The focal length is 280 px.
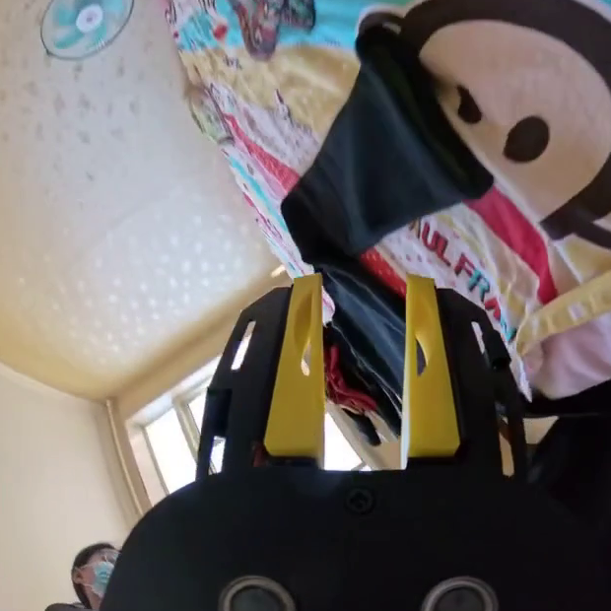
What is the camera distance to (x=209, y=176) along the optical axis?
1395 millimetres

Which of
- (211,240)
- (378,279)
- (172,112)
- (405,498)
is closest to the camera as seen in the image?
(405,498)

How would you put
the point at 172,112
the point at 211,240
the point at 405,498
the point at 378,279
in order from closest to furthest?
the point at 405,498
the point at 378,279
the point at 172,112
the point at 211,240

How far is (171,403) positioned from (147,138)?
2171 millimetres

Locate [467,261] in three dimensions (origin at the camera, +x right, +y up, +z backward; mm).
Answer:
(120, 32, -180)

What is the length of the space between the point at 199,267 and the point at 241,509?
1.945m

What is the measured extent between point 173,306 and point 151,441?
4.789ft

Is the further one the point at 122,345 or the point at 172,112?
the point at 122,345

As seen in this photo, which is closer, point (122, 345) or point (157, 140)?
point (157, 140)

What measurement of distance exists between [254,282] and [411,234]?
207.2 cm

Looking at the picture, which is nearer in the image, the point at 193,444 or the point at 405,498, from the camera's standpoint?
the point at 405,498

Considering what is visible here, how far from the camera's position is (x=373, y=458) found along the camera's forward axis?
167.8cm

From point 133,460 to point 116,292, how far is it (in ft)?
5.374

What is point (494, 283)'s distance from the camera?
0.164 m

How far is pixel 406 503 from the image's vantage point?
44 mm

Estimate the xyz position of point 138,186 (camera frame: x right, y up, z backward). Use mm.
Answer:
(-887, 582, -1229)

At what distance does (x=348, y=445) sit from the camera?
1.844 meters

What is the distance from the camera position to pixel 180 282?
1836 mm

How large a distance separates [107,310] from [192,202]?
0.952 meters

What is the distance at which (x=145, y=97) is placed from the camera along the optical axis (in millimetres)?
925

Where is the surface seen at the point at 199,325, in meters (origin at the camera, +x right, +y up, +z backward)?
(-0.893, -0.173, -2.263)

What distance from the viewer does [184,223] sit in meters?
1.530

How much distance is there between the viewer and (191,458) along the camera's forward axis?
2154 millimetres
